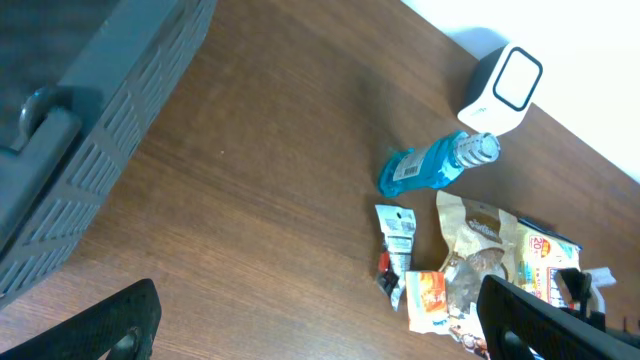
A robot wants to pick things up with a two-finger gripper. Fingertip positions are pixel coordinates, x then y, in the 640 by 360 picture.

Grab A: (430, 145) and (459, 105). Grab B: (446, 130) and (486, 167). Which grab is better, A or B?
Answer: B

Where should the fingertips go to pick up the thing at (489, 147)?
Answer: [[440, 136], [487, 173]]

